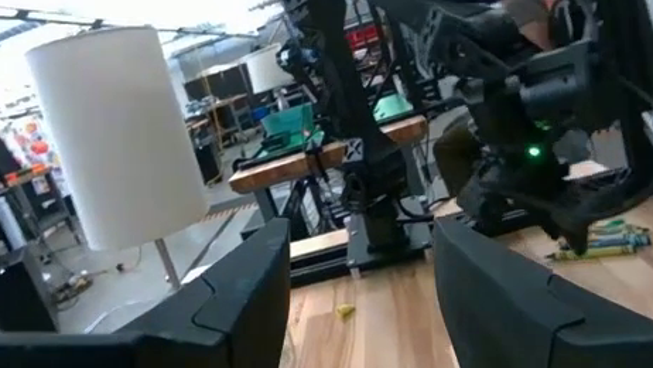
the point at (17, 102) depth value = 4.563 m.
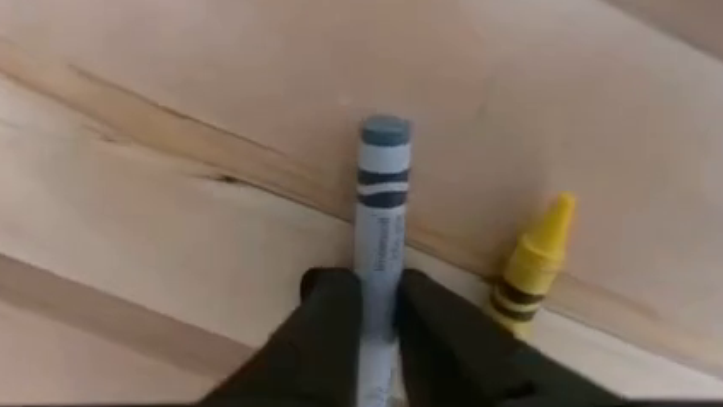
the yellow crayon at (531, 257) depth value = 0.088 m.
